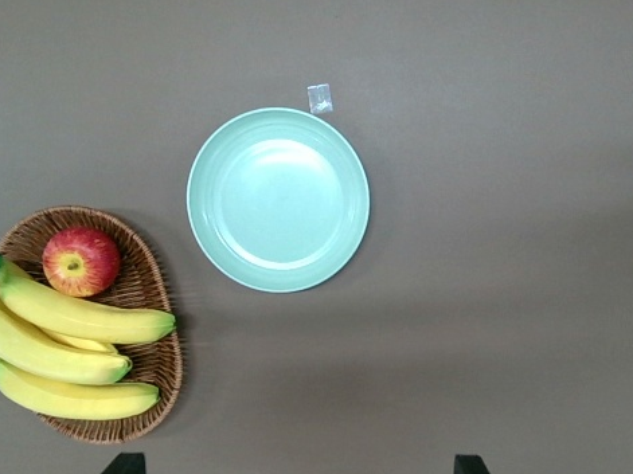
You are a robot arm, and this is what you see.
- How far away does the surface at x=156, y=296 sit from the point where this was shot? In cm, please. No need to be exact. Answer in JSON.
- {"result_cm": 59}
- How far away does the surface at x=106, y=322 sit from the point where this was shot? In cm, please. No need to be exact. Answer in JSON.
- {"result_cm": 56}
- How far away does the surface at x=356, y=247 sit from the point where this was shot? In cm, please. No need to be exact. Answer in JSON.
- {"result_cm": 58}
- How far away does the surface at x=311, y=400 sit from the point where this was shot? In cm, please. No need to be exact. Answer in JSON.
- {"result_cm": 61}
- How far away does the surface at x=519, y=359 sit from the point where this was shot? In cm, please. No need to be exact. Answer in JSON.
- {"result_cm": 58}
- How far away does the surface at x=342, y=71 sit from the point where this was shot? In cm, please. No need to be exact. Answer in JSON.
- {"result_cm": 57}
